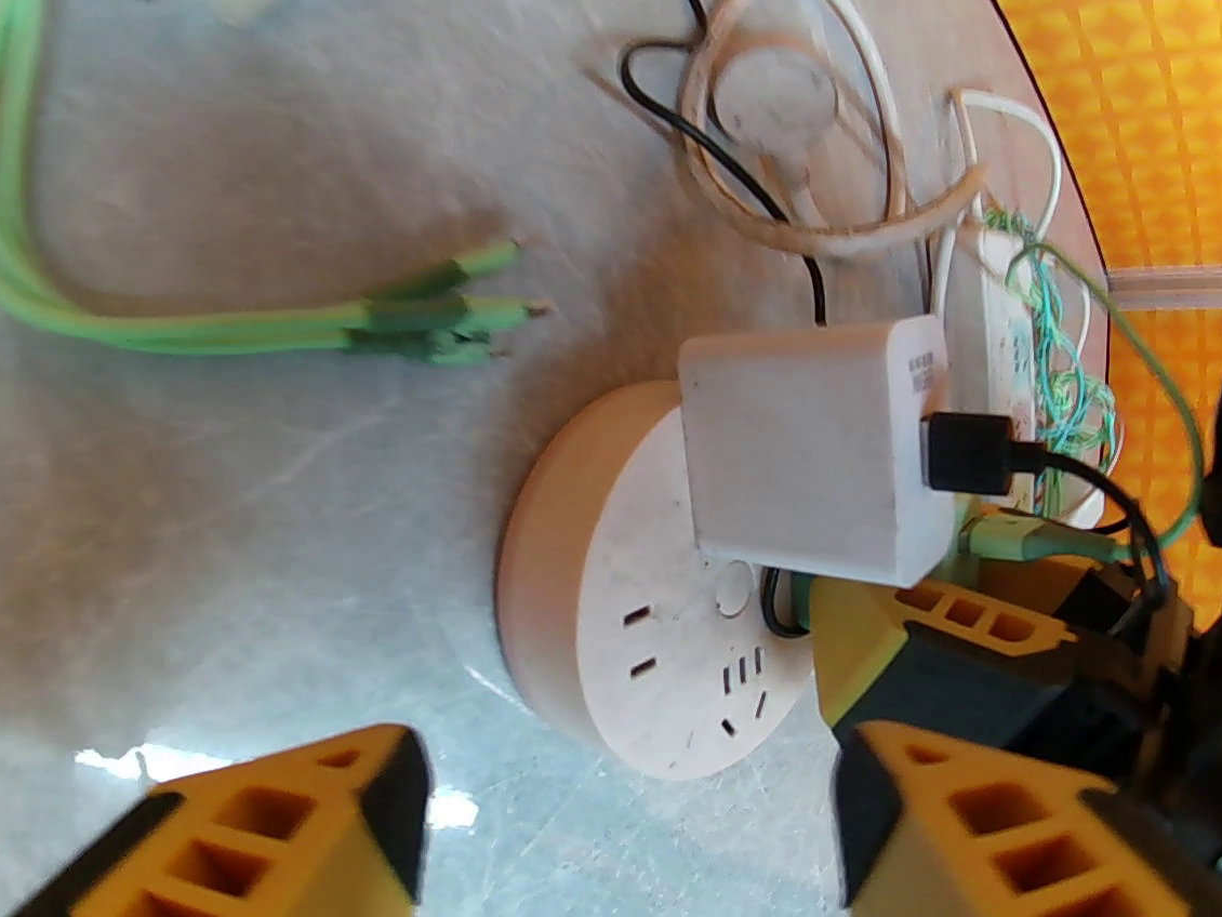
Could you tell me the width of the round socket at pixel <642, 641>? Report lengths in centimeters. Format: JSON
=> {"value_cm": 5.0}
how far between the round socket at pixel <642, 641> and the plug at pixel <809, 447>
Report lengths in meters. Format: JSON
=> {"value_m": 0.054}
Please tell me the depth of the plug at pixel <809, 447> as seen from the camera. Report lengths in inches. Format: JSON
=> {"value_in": 5.0}
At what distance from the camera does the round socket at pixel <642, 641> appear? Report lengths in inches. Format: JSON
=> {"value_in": 5.7}
